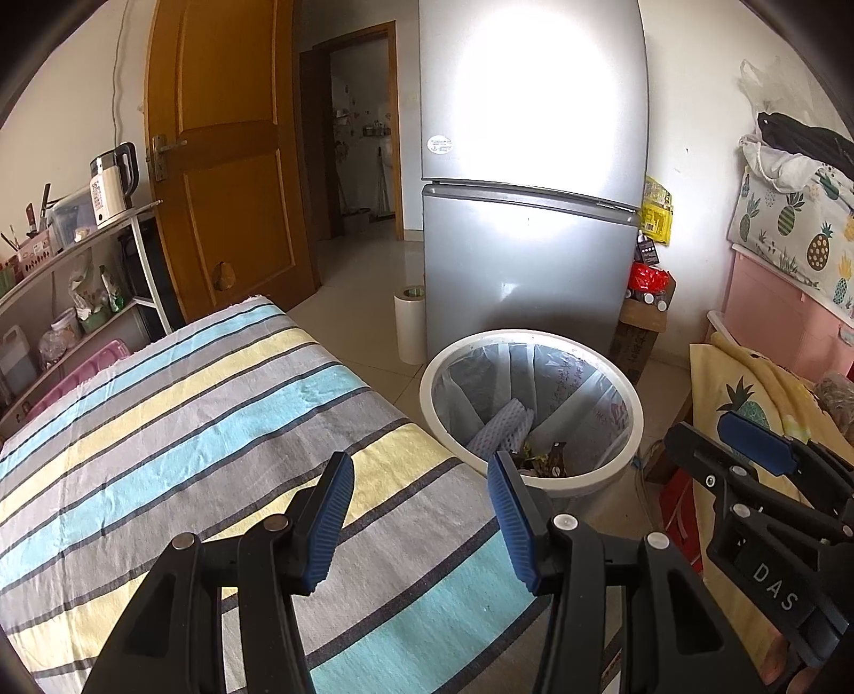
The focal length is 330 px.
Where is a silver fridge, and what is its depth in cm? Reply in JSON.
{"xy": [528, 213], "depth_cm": 58.9}
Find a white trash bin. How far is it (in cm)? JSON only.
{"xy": [533, 342], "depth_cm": 41.8}
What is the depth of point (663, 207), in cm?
73.2
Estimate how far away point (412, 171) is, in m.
2.18
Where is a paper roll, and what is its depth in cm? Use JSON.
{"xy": [410, 323], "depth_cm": 106.2}
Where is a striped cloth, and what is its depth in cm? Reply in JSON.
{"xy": [213, 406], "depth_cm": 25.5}
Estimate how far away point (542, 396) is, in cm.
45.1
